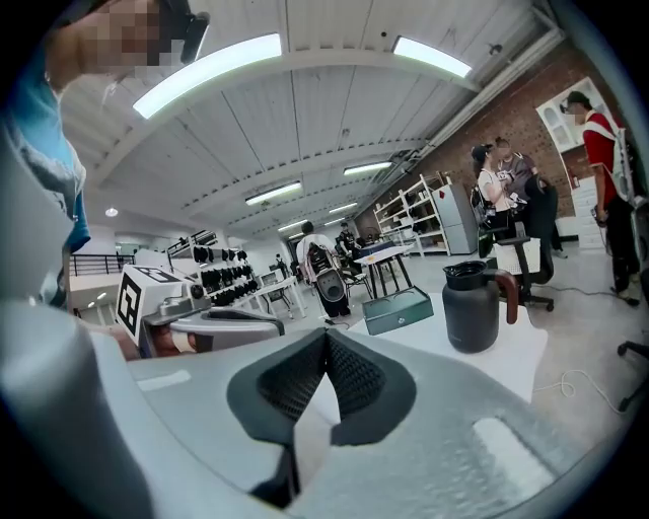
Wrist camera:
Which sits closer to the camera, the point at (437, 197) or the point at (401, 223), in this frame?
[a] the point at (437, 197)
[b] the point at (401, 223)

[a] the point at (437, 197)

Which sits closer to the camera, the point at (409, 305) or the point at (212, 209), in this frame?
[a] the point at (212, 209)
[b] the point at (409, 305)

[b] the point at (409, 305)

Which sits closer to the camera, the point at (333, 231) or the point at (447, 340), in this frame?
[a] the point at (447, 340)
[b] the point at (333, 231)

[a] the point at (447, 340)

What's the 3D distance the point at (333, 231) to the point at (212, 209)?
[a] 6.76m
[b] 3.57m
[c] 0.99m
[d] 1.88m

[b] 3.57m

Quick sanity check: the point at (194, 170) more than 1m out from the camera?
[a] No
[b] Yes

[b] Yes

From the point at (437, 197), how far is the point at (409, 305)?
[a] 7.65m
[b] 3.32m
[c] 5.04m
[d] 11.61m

[b] 3.32m

